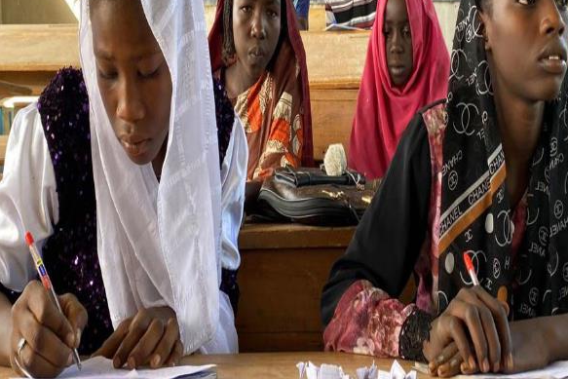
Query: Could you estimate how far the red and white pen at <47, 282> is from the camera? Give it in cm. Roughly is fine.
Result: 137cm
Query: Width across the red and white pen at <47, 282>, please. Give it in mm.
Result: 9mm
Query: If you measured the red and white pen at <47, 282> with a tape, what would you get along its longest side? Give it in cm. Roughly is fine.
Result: 15cm
